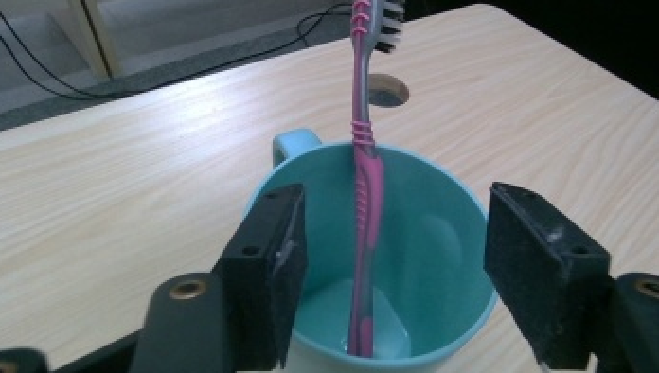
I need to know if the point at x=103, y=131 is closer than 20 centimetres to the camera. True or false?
false
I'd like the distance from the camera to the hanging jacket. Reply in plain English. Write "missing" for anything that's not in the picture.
missing
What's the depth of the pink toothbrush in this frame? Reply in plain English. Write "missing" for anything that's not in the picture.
Roughly 15.9 centimetres.
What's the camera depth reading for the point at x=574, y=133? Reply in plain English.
About 34.3 centimetres from the camera.
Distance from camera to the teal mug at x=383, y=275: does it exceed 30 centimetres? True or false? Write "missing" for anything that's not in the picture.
false
